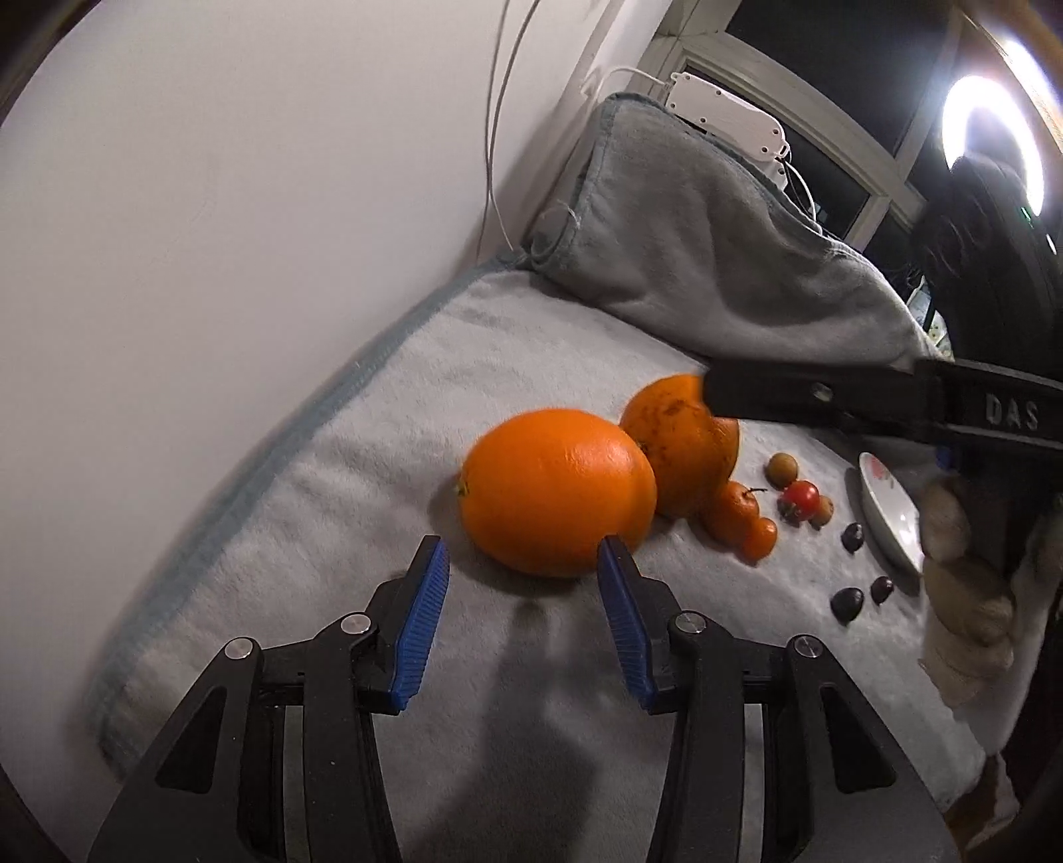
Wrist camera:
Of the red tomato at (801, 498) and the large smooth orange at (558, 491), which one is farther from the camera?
Probably the red tomato.
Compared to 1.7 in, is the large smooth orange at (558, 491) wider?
yes
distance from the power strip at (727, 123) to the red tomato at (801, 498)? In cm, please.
I get 35.1 cm.
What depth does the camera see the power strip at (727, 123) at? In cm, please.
That's 26.8 cm.
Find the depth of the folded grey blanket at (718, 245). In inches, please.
It's about 12.6 in away.
